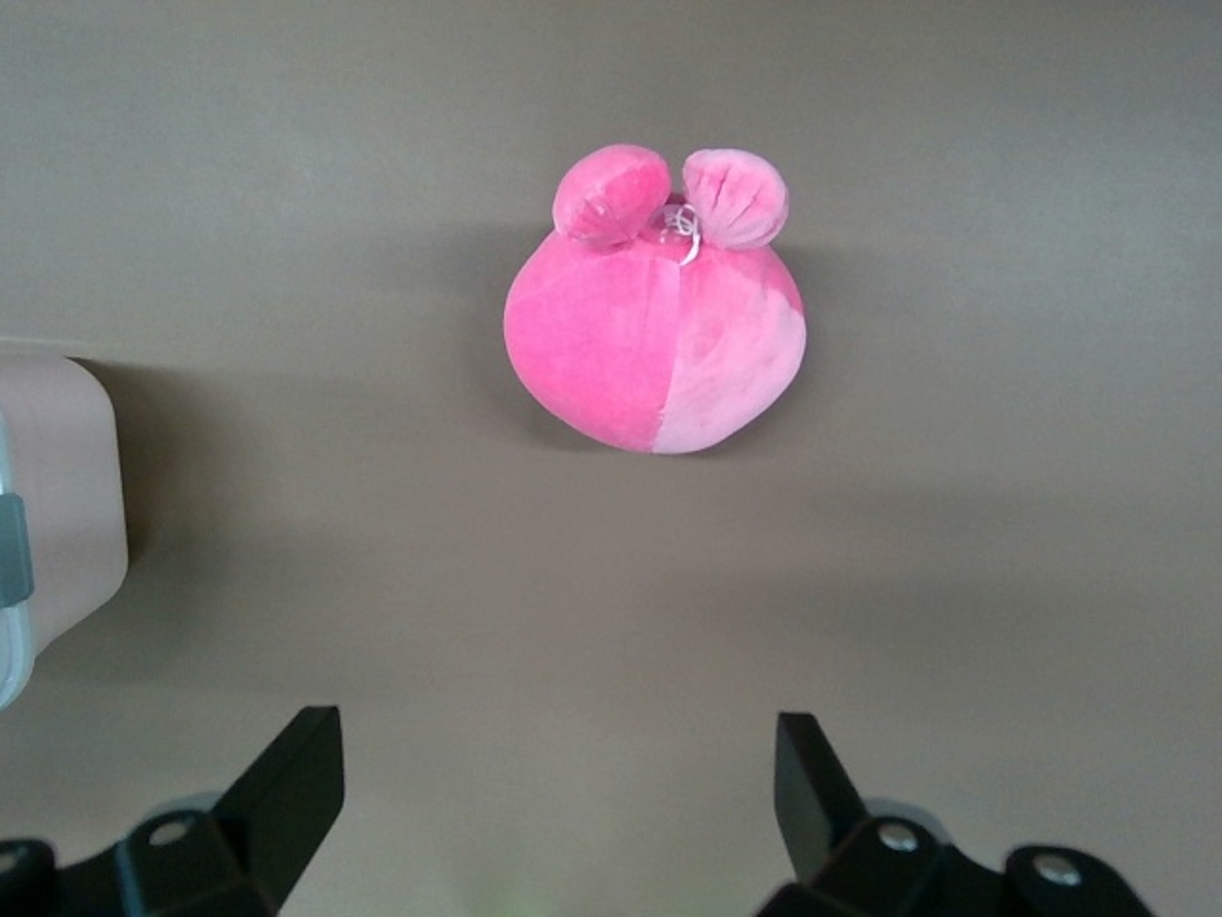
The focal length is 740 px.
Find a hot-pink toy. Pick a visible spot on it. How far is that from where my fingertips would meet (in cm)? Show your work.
Where the fingertips would meet: pixel (567, 730), depth ≈ 16.4 cm
Hot-pink toy: pixel (655, 325), depth ≈ 38.9 cm
Forward = object depth - fingertip depth = 38.9 - 16.4 = 22.5 cm
Right of the fingertips ≈ 3.2 cm
Down from the fingertips ≈ -13.1 cm
Distance = √(forward² + right² + down²) = √(22.5² + 3.2² + (-13.1)²) = 26.2 cm
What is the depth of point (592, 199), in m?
0.339
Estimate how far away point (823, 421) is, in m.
0.542
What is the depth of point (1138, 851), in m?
0.615
